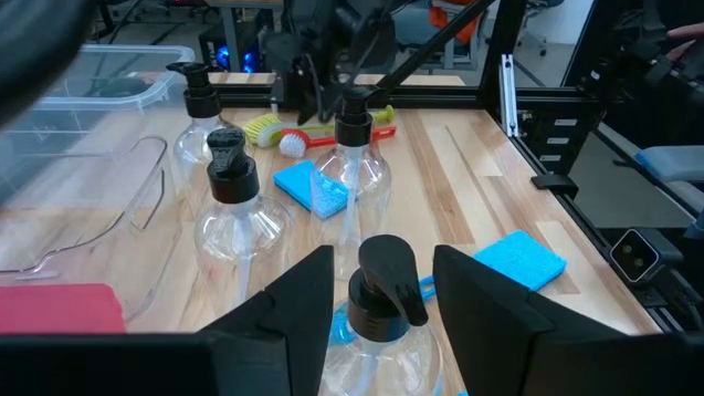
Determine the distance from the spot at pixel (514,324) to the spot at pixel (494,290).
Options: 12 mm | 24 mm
12 mm
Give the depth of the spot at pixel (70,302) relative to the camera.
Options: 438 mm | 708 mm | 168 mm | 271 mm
271 mm
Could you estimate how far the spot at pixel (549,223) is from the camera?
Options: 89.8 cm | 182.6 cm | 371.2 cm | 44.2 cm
44.2 cm
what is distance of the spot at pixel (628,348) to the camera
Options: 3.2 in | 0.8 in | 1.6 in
1.6 in
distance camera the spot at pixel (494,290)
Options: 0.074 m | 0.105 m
0.074 m
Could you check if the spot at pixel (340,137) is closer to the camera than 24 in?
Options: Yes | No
Yes
